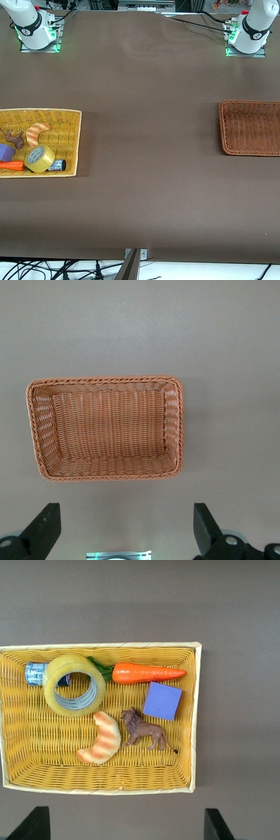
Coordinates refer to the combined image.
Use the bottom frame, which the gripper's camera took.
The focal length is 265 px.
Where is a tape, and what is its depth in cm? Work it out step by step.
Location: (51, 688)
Edge pixels: (42, 685), (106, 685)
Apparent size = 106 - 42 = 64 px
True size: about 11.3 cm
Distance = focal length * true size / apparent size = 265 * 11.3 / 64 = 46.8 cm
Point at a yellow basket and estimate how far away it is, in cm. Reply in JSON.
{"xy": [97, 647], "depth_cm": 48.7}
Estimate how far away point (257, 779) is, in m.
0.586
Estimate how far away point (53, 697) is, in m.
0.473
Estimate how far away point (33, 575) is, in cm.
52.6
